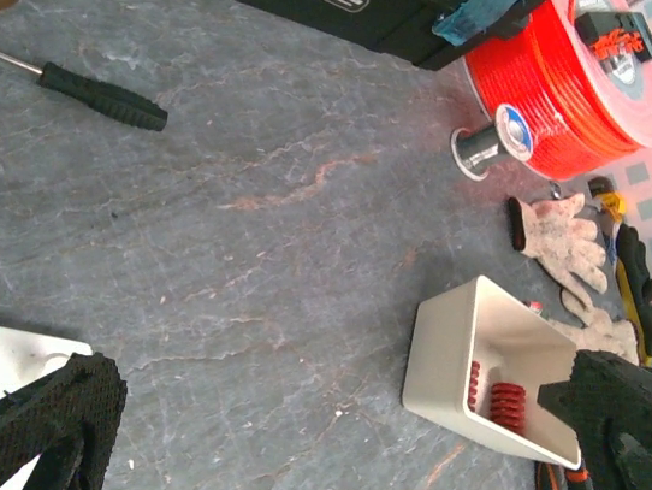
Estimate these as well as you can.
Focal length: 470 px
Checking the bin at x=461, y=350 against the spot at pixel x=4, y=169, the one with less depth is the spot at pixel x=4, y=169.
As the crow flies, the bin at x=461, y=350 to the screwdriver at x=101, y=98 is 30.2 centimeters.
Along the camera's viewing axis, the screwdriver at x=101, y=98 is 29.9 centimeters out.
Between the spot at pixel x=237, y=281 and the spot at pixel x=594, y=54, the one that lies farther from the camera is the spot at pixel x=594, y=54.
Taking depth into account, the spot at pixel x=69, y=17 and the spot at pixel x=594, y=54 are 53.8 centimeters apart.
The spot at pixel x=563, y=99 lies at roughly 52.3 centimeters from the camera.
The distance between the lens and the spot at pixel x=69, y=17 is 31.3 centimeters.
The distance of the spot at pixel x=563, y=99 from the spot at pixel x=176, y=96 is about 42.8 centimeters.
